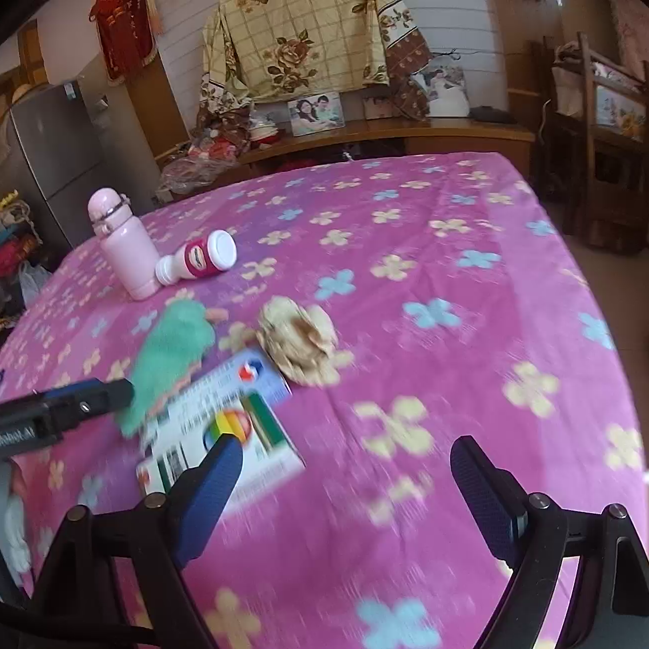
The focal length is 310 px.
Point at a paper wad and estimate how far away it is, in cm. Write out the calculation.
Position in the image: (296, 342)
Opposite edges: (290, 380), (308, 306)
Span in the image = √((308 − 290)² + (380 − 306)²) = 76 px
Actual span ≈ 5.1 cm
Depth = focal length × actual span ÷ span in the image = 310 × 5.1 ÷ 76 = 20.8 cm
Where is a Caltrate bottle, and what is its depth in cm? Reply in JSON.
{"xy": [199, 260], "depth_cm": 31.5}
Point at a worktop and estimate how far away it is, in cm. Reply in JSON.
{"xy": [439, 300], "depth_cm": 24.1}
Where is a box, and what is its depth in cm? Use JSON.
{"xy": [219, 425], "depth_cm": 17.2}
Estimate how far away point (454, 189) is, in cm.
38.5
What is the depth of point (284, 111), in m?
1.154
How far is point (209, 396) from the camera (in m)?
0.199
